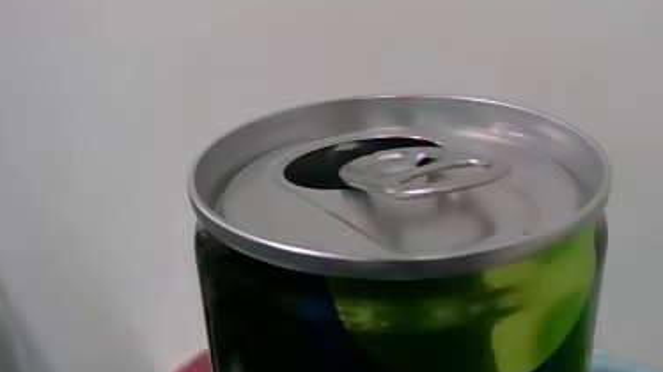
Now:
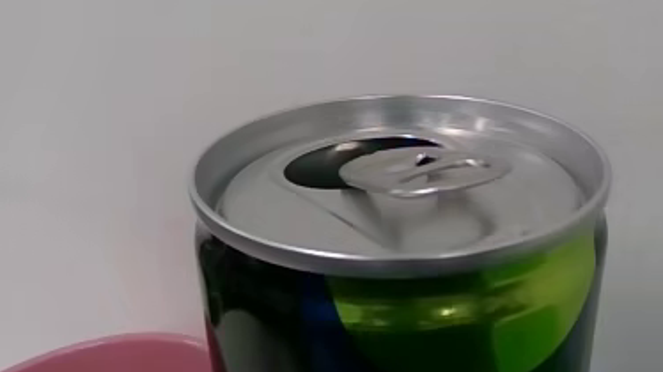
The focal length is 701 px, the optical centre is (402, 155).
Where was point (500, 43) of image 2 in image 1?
[588, 90]
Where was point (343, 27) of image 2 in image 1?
[493, 85]
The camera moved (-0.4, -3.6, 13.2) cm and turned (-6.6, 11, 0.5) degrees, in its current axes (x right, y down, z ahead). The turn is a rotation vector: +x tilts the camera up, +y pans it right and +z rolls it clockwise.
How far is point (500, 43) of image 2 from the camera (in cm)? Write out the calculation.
Match in image 1: (588, 90)
Lens distortion: small
With the camera's turn undone = (588, 90) rotated by (6.6, -11, -0.5) degrees = (450, 9)
Parallax in x = 450 - 500 = -50 px
Pixels from centre = 450 - 402 = 48 px
Depth = (focal length × move right - pixels from centre × move ahead) / parallax = (701 × (-0.4) - 48 × 13.2) / (-50) = (-280.4 - 633.6) / (-50) = -914 / (-50) = 18.3 cm
